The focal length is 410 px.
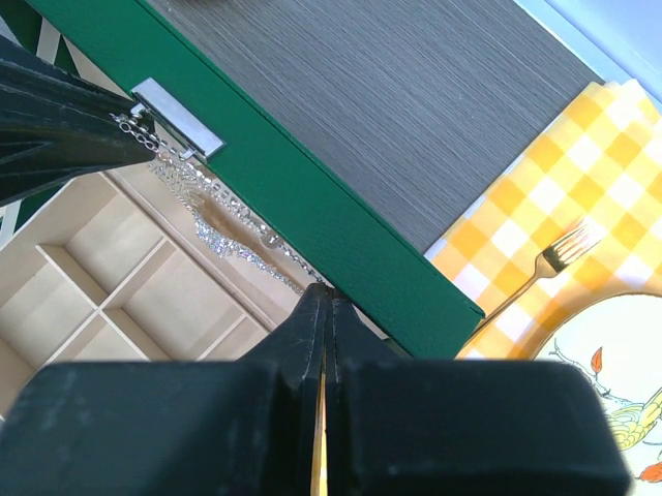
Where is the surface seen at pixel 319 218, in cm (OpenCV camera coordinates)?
(-0.4, -0.9, 12.8)

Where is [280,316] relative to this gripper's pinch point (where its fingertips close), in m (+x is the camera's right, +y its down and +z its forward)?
(-0.033, 0.030, 0.134)

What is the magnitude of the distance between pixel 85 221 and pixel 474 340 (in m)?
0.34

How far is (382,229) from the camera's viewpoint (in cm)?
13.2

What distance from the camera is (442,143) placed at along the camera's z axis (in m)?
0.36

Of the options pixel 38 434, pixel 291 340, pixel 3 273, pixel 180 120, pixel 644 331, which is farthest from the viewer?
pixel 644 331

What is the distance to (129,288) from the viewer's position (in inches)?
12.56

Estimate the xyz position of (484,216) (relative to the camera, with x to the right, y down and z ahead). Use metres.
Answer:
(0.131, -0.027, 0.349)

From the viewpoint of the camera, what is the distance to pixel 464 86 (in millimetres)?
364

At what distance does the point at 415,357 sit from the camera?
4.90 inches

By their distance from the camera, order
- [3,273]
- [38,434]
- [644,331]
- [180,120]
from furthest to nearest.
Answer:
[644,331] → [3,273] → [180,120] → [38,434]

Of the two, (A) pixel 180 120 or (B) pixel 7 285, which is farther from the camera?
(B) pixel 7 285

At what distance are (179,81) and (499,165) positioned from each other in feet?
0.99

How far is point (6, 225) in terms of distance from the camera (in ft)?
0.89

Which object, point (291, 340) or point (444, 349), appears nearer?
point (291, 340)

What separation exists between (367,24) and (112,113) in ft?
0.97

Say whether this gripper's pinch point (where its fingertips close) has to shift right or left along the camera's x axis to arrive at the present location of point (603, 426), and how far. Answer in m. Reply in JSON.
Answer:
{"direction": "right", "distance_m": 0.024}

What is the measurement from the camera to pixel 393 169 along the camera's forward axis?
13.97 inches

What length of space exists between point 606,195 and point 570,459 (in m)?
0.40

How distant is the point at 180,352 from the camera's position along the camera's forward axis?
0.33 m

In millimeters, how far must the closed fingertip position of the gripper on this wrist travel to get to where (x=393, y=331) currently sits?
34

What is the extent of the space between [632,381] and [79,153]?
417mm

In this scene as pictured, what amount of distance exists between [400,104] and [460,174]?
82mm

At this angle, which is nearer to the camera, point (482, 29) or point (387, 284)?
point (387, 284)

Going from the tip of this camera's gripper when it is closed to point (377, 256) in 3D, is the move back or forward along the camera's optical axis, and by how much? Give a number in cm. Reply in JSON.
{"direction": "back", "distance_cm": 2.0}

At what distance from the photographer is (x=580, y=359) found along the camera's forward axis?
1.098ft

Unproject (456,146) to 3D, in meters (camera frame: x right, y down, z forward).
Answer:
(0.110, -0.090, 0.359)
